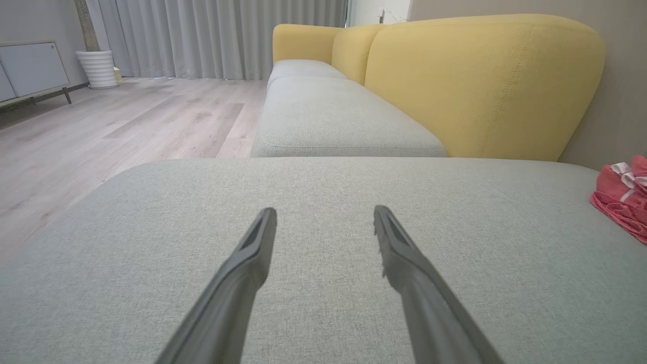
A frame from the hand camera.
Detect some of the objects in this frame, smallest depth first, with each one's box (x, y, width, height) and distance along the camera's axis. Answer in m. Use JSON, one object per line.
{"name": "yellow and gray sofa", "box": [0, 15, 647, 349], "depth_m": 0.737}
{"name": "white ribbed pot", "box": [76, 51, 42, 38], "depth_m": 2.479}
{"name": "gray curtain", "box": [99, 0, 248, 79], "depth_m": 3.142}

